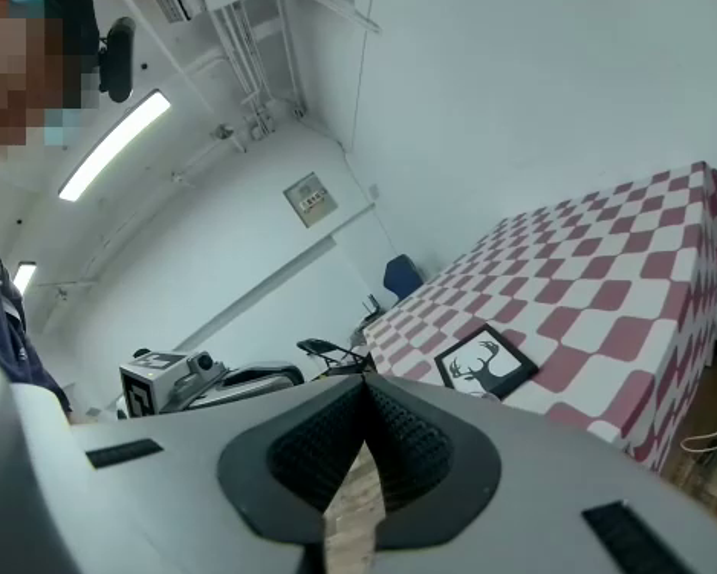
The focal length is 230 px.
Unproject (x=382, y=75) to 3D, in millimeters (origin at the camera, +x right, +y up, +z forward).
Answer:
(145, 1307, 1093)

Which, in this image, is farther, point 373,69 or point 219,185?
point 219,185

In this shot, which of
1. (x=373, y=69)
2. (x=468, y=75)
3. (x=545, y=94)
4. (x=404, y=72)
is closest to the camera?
(x=545, y=94)

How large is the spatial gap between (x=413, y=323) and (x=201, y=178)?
3180 mm

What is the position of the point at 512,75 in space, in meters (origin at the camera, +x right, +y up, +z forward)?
(0.563, 0.751, 0.534)

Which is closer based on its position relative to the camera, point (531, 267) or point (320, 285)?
point (531, 267)

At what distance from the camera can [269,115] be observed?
2246 mm

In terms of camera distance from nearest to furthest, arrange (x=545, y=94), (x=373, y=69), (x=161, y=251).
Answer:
(x=545, y=94) < (x=373, y=69) < (x=161, y=251)

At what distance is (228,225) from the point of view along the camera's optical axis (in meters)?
2.589

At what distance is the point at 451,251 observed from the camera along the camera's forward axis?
1.955m

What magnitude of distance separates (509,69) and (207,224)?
3189mm

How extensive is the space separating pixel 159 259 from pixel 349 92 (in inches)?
118.76

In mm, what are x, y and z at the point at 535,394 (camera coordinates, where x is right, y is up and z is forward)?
(262, -168, 284)

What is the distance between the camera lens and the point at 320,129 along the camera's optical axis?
2.555m

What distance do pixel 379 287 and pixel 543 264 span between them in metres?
2.328

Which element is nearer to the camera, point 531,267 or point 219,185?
point 531,267

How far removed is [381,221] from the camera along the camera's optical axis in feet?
9.082

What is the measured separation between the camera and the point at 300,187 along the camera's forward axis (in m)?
2.638

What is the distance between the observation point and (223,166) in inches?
98.42

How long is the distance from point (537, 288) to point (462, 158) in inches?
37.96

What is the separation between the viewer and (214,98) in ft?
5.598

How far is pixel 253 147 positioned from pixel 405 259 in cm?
239.1

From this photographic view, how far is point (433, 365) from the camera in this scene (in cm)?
53.4
